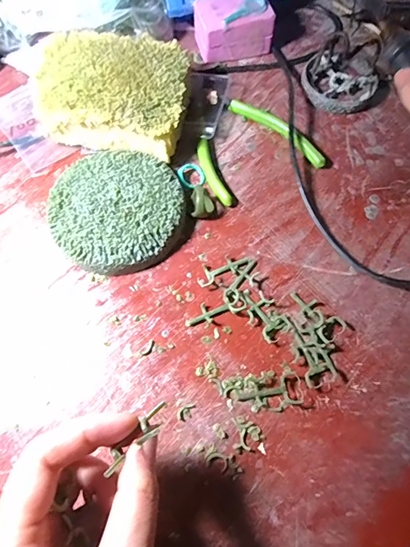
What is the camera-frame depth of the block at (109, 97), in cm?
33.3
